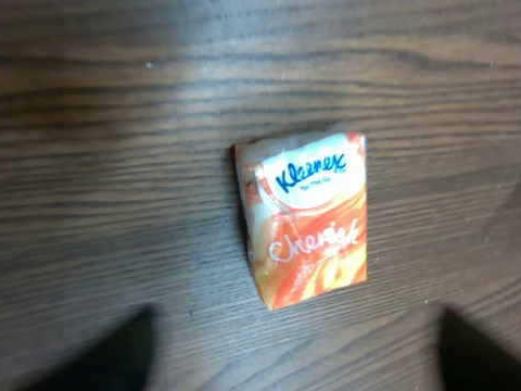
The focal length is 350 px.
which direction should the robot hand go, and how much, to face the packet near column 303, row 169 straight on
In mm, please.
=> Right: 5 millimetres / up: 22 millimetres
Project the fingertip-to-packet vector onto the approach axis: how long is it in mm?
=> About 55 millimetres
